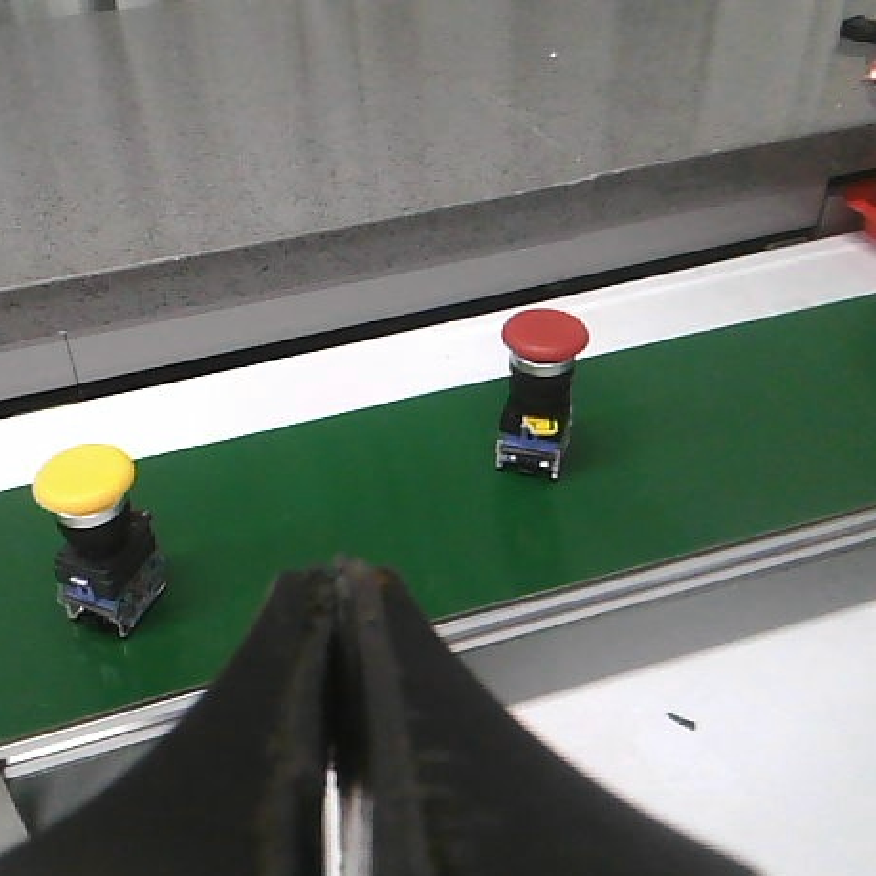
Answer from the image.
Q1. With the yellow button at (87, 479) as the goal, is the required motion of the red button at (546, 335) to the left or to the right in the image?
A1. left

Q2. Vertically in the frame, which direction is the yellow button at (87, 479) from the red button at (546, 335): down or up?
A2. down

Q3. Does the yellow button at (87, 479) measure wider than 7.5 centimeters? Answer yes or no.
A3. no

